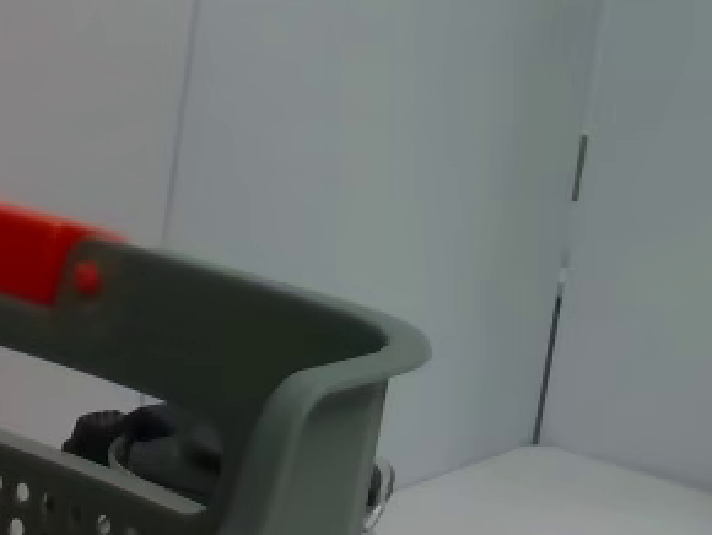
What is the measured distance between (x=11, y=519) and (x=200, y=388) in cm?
7.7

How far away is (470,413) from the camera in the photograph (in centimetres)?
91.4

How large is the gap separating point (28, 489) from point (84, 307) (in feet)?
0.178

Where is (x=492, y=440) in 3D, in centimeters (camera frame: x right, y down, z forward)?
(8.6, 10.9, 94.7)

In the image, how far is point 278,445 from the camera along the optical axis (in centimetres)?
27.9

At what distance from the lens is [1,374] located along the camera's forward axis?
0.600 meters

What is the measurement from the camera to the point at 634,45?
95.0 cm

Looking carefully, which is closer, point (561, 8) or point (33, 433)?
point (33, 433)

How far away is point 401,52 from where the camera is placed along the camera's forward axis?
77.1 centimetres

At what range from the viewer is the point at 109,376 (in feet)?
1.344

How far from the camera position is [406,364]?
312mm

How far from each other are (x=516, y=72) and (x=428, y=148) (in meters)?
0.099

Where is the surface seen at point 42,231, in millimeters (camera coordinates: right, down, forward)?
(-87, -10, 423)

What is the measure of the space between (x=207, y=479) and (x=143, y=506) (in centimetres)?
6.6

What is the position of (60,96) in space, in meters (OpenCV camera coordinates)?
(-0.113, -0.066, 0.579)

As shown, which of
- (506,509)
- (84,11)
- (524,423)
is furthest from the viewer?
(524,423)

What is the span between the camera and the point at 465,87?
83.0 cm

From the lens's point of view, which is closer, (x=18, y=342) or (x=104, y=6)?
(x=18, y=342)

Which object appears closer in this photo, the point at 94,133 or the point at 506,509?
the point at 94,133

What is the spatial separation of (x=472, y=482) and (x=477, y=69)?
0.815ft

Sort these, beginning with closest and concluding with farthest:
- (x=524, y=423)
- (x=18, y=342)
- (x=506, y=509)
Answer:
1. (x=18, y=342)
2. (x=506, y=509)
3. (x=524, y=423)

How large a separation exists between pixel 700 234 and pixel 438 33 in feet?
0.812

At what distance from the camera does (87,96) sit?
59.1 centimetres
